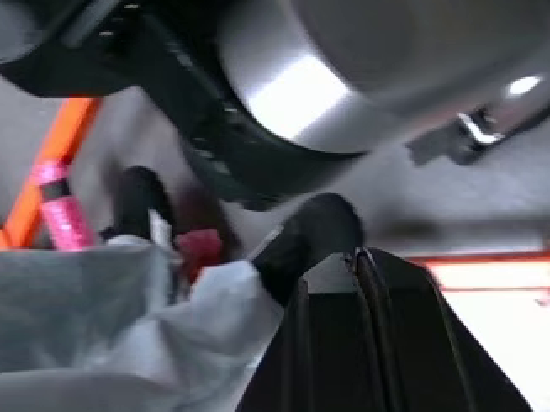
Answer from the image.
Q1. Which of these two is further from the camera: pixel (x=380, y=347), pixel (x=152, y=274)?
A1. Pixel (x=152, y=274).

Q2. camera to pixel (x=22, y=207) distance pls
A2. 0.810 meters.

Q3. How far is pixel (x=298, y=226) located from pixel (x=22, y=207)?
A3. 0.367 meters.

Q4. Estimate depth: pixel (x=375, y=406).
A4. 0.066 meters.

